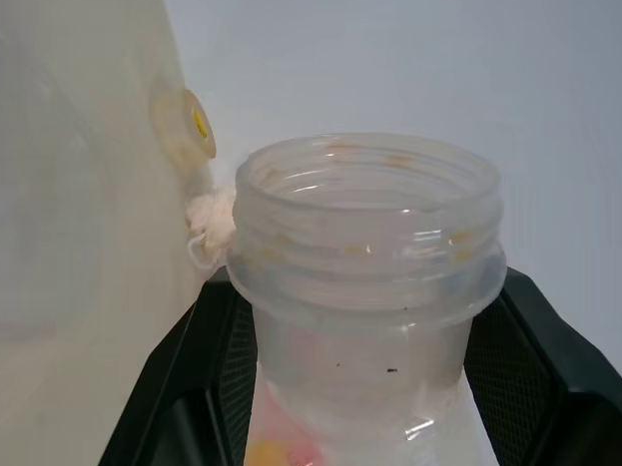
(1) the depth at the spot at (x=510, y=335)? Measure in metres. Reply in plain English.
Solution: The camera is 0.068 m from the spot at (x=510, y=335).
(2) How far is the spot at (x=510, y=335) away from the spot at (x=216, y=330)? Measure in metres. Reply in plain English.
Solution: Looks like 0.050 m.
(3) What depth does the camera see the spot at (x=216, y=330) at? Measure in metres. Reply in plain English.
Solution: The depth is 0.066 m.
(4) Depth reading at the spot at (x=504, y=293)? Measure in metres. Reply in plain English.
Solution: Depth: 0.073 m.
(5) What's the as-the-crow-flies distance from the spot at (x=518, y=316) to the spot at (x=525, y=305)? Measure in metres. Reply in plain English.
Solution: Approximately 0.003 m.
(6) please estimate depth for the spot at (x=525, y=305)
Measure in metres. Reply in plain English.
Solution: The depth is 0.069 m.
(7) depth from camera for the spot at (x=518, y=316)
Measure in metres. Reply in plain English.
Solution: It's 0.068 m away.
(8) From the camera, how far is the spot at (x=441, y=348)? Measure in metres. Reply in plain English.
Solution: Depth: 0.075 m.
